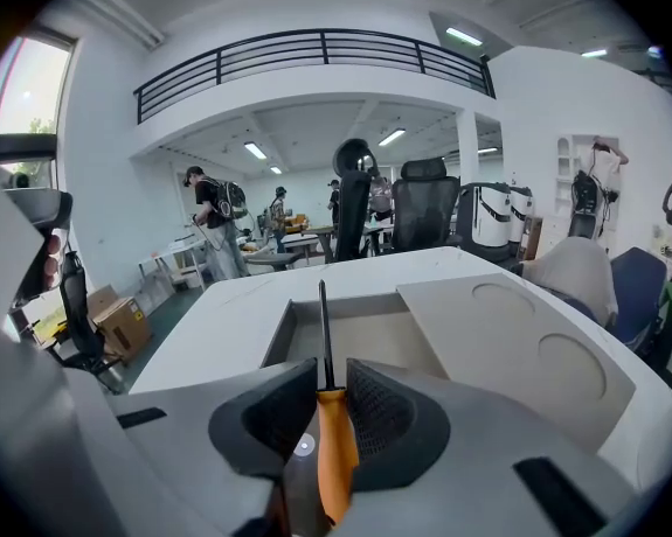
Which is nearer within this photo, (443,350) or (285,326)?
(443,350)

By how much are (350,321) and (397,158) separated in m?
6.711

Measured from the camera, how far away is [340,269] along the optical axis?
0.426 metres

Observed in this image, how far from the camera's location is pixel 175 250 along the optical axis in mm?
1665

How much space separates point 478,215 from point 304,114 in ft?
10.926

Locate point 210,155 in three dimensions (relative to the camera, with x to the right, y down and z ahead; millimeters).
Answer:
(-3098, -2844, 3432)

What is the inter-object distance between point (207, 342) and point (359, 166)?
838mm

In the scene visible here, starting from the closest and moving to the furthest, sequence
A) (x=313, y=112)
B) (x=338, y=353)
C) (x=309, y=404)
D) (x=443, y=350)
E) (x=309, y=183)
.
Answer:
(x=309, y=404) → (x=443, y=350) → (x=338, y=353) → (x=313, y=112) → (x=309, y=183)

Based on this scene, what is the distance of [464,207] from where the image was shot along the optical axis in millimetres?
2090

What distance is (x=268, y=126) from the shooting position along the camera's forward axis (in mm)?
2836

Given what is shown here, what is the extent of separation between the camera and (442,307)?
17.8 centimetres

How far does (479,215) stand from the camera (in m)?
1.905

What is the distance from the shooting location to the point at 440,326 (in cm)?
15.2

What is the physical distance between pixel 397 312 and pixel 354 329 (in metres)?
0.069

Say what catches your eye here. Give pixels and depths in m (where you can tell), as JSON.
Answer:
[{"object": "open container", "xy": [380, 342], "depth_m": 0.197}, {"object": "screwdriver", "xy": [336, 447]}]

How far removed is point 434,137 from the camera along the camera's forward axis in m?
3.784

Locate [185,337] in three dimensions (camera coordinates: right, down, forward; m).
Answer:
(-0.245, 0.111, 0.221)

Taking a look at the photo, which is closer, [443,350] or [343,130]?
[443,350]
